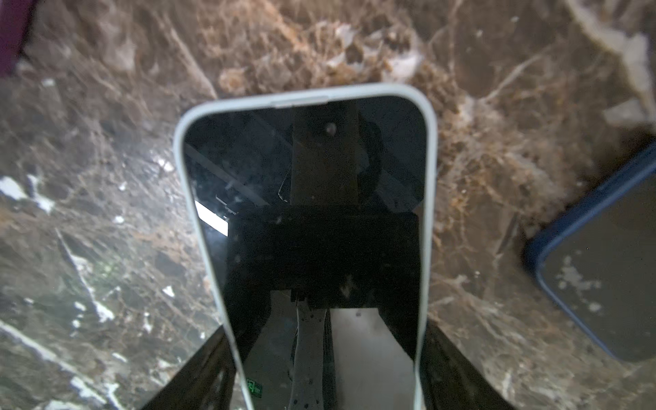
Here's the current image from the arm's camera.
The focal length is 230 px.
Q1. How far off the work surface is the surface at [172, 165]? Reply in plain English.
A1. Its height is 0.0cm.

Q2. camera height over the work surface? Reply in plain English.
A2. The camera is at 8.1cm.

